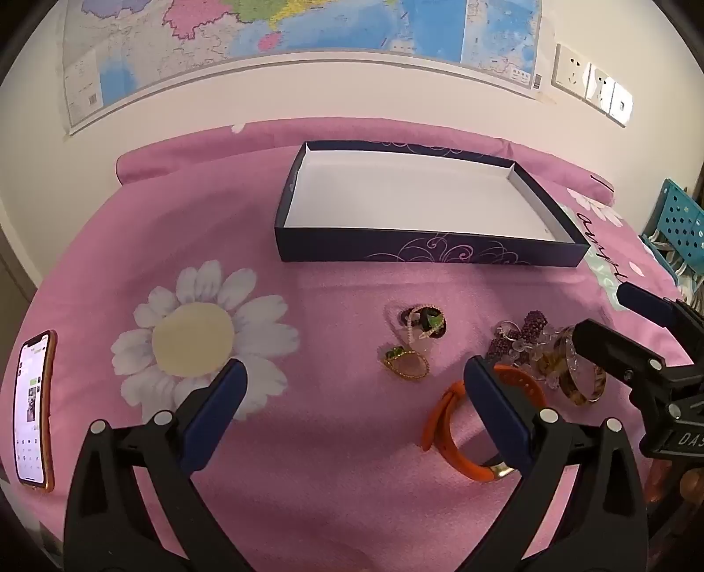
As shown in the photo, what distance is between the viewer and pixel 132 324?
0.493 feet

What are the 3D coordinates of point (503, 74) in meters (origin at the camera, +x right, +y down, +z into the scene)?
(0.233, -0.328, 0.279)

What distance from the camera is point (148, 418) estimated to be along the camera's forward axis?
109 millimetres

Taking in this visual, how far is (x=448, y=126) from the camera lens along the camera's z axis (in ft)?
1.179

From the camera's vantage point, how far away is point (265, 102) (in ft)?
1.063

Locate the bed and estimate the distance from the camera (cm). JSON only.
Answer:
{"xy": [335, 506], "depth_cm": 9.5}

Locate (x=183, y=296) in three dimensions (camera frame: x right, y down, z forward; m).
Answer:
(-0.127, 0.010, 0.171)

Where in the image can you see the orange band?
(445, 434)

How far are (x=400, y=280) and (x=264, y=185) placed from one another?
0.615 feet

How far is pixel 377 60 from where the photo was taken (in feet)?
0.934

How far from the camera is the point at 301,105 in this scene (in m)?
0.334

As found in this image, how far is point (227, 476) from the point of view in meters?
0.098

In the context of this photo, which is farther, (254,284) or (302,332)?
(254,284)

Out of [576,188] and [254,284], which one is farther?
[576,188]

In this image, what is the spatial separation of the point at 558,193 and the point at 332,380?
42.8 cm

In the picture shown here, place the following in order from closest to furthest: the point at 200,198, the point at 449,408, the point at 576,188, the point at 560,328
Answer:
the point at 449,408
the point at 560,328
the point at 200,198
the point at 576,188

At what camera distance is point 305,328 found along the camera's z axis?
6.41 inches

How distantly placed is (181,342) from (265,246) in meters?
0.101

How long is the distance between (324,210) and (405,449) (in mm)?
204
